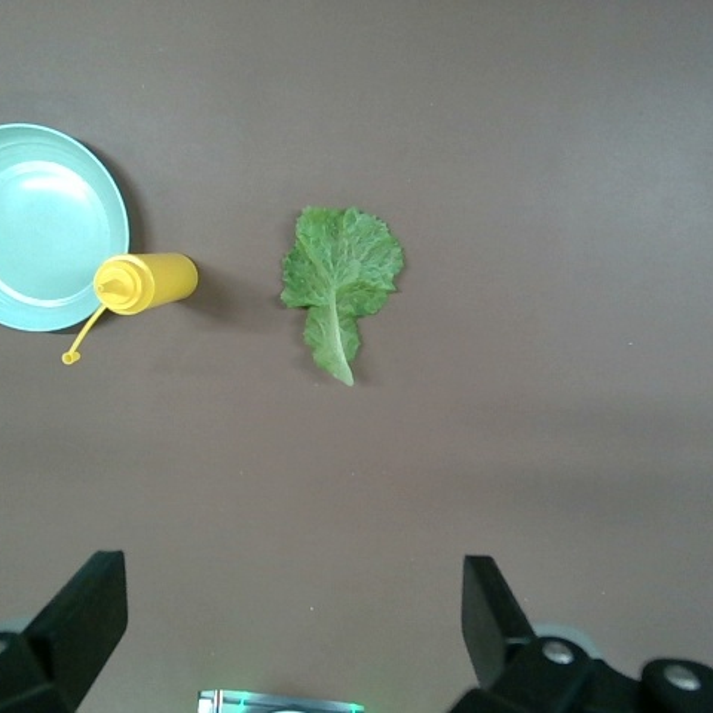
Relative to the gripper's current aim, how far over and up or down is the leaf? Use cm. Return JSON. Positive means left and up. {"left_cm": -1.9, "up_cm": 10.3}
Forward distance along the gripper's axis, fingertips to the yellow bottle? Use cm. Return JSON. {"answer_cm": 28.5}
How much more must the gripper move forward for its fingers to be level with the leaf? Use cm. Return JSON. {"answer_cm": 41.3}
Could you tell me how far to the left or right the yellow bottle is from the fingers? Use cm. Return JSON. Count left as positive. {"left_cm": 14.3}
